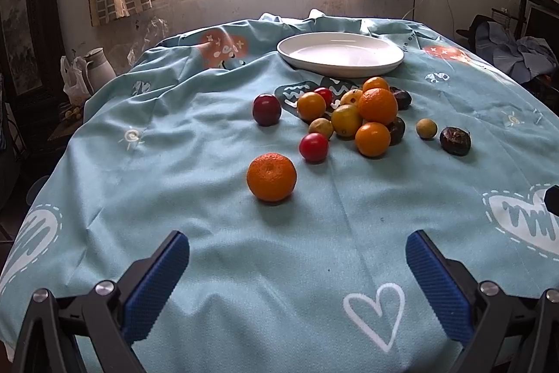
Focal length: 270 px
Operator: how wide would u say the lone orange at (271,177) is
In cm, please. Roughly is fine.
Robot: Something like 4 centimetres.
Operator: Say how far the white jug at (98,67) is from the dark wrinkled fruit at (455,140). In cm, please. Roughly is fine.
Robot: Close to 116 centimetres.
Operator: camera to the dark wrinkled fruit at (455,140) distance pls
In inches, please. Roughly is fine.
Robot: Close to 11 inches.
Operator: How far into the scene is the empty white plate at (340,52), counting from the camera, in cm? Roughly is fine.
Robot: Looks like 54 centimetres.
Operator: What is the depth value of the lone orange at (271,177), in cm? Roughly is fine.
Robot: 23 centimetres.
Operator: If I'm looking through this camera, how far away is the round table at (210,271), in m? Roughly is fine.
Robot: 0.18 metres or so.
